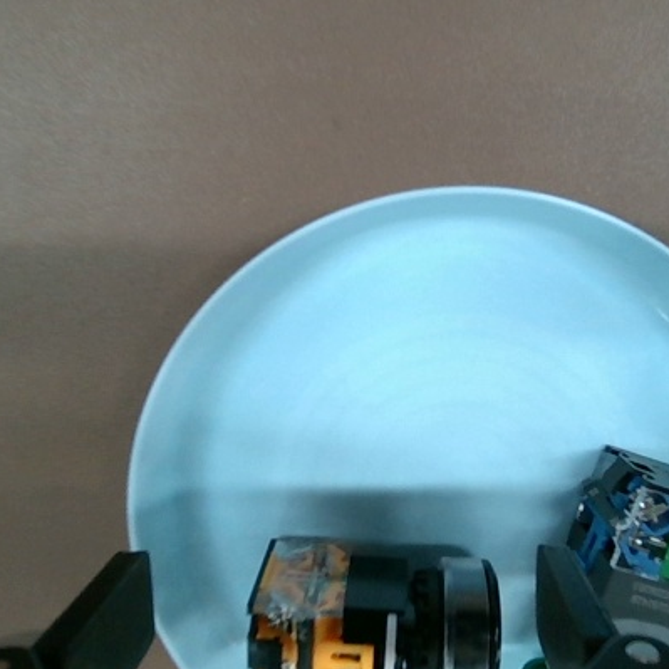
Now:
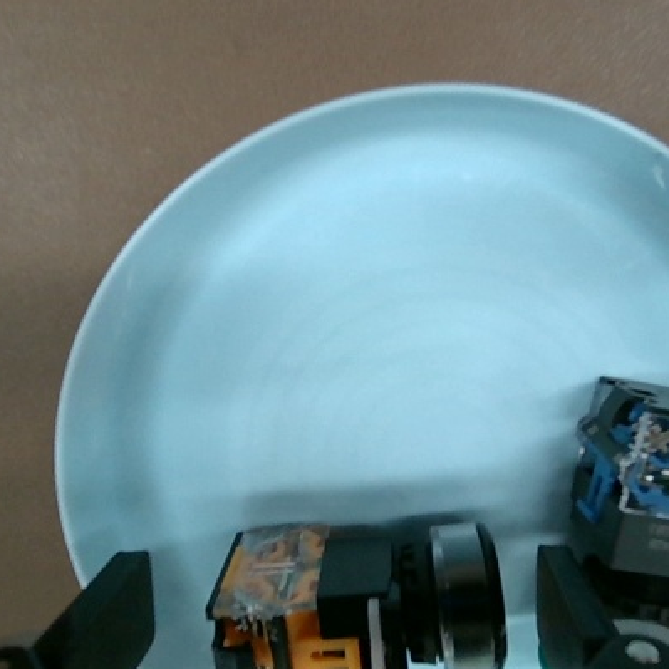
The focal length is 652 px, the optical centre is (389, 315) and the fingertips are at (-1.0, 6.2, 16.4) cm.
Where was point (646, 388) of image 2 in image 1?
[645, 462]
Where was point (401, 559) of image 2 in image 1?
[415, 582]
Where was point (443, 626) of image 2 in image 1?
[447, 645]
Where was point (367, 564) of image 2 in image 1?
[387, 583]
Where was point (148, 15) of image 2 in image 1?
[263, 88]
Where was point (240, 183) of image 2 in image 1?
[323, 244]
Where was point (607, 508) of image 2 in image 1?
[599, 563]
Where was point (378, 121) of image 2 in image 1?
[448, 208]
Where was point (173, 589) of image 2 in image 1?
[209, 579]
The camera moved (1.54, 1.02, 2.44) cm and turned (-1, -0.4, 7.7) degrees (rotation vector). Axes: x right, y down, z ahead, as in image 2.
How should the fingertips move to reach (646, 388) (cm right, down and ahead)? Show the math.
Same point in image 1: (645, 462)
Lens distortion: small
With the camera's turn undone = (645, 462) rotated by (1, 0.4, -7.7) degrees = (666, 415)
Disparity in y = 415 - 388 = 27 px
Pixels from centre = 415 - 315 = 100 px
Depth = (focal length * move down - pixels from centre * move ahead) / disparity = (652 * 1.02 - 100 * 2.44) / 27 = (665.04 - 244) / 27 = 421.04 / 27 = 15.6 cm
Right of the camera = (x - centre x) * depth / focal length = (646 - 389) * 15.6 / 652 = 6.1 cm
Down from the camera = (y - centre y) * depth / focal length = (388 - 315) * 15.6 / 652 = 1.7 cm
From the fingertips = (right, down, depth) - fingertips = (6.1, 1.7, 15.6) - (-1.0, 6.2, 16.4) = (7.1, -4.5, -0.8) cm
Between the fingers? no
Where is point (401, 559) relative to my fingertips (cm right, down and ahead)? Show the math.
Same point in image 1: (415, 582)
Lens distortion: small
With the camera's turn undone = (415, 582) rotated by (1, 0.4, -7.7) degrees = (454, 563)
Disparity in x = 454 - 401 = 53 px
Pixels from centre = 454 - 389 = 65 px
Depth = (focal length * move right - pixels from centre * move ahead) / disparity = (652 * 1.54 - 65 * 2.44) / 53 = (1004.08 - 158.6) / 53 = 845.48 / 53 = 16.0 cm
Right of the camera = (x - centre x) * depth / focal length = (401 - 389) * 16.0 / 652 = 0.3 cm
Down from the camera = (y - centre y) * depth / focal length = (559 - 315) * 16.0 / 652 = 6.0 cm
From the fingertips = (right, down, depth) - fingertips = (0.3, 6.0, 16.0) - (-1.0, 6.2, 16.4) = (1.3, -0.2, -0.4) cm
Between the fingers? yes
